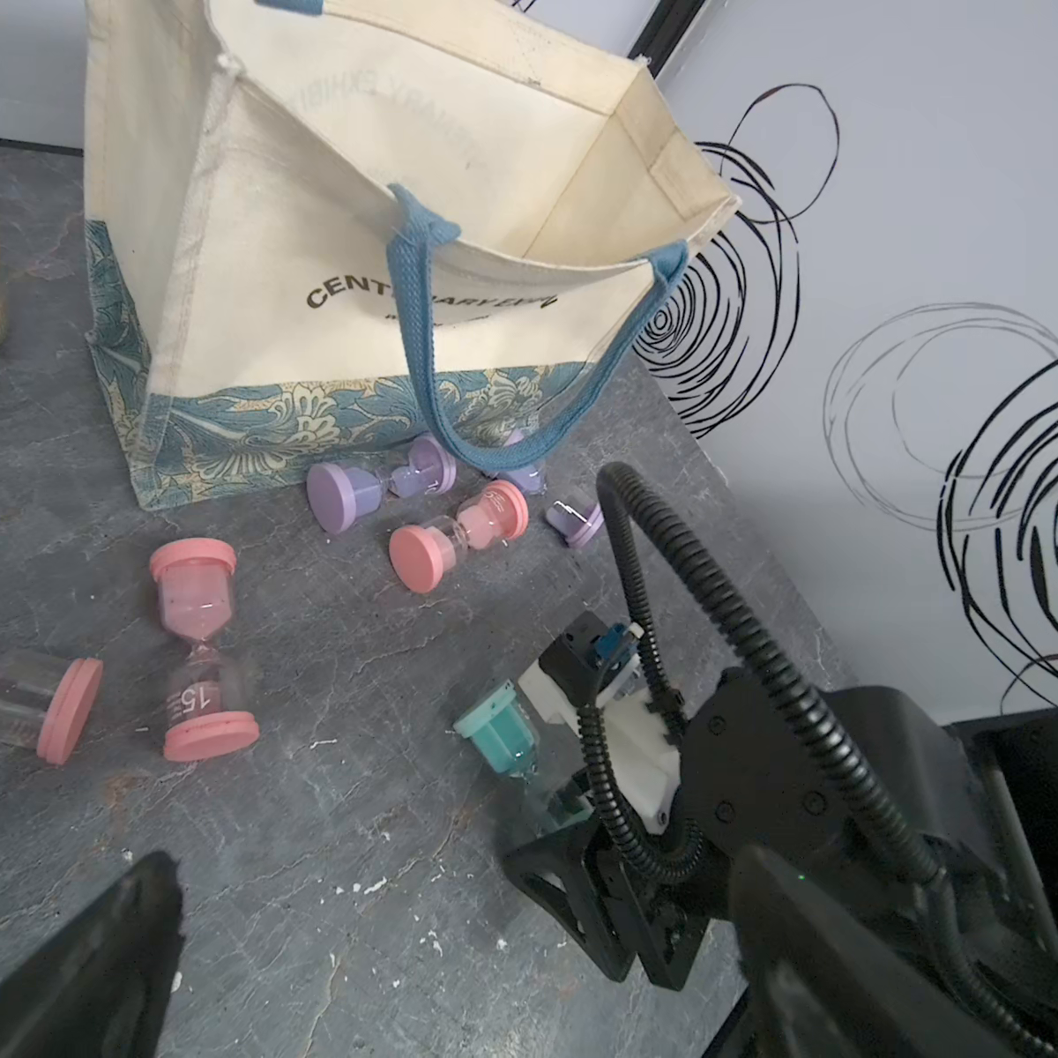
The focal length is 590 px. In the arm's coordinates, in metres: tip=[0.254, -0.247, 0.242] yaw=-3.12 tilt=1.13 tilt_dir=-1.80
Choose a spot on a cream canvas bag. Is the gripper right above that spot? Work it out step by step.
Cream canvas bag: at (309, 227)
Spot straight below the gripper: (210, 930)
Offset right in the image ≈ -0.039 m (measured parallel to the ground, though from here the point appears right of the landing spot)
Offset up in the image ≈ 0.231 m
Image right, in the arm's axes = (cos(yaw), sin(yaw)) = (cos(-3.12), sin(-3.12)) = (-1.000, -0.022)
Image up, in the arm's axes = (-sin(yaw), cos(yaw)) = (0.022, -1.000)
Move = offset right × image right + offset up × image up = -0.039 × (-1.000, -0.022) + 0.231 × (0.022, -1.000) = (0.044, -0.230) m
Goal = tip + move = (0.254, -0.247) + (0.044, -0.230) = (0.298, -0.477) m
Distance to move = √(0.044² + (-0.230)²) = 0.234 m
Lined up (within 0.02 m)? 0.234 ≥ 0.02, so no
